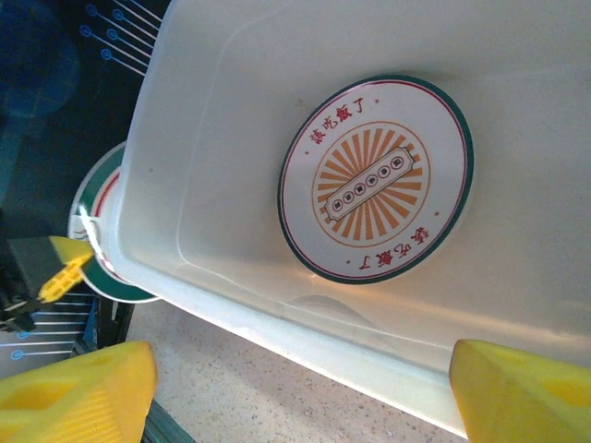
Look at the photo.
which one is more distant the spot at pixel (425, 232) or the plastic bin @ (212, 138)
The plastic bin @ (212, 138).
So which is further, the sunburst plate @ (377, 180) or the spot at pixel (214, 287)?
The sunburst plate @ (377, 180).
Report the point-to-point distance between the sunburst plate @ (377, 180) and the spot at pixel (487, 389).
About 9.5 inches.
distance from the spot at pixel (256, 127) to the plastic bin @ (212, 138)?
About 2.0 inches.
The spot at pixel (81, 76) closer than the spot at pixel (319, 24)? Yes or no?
No.
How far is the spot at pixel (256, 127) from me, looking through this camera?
About 13.5 inches.
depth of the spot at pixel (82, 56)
About 23.3 inches.
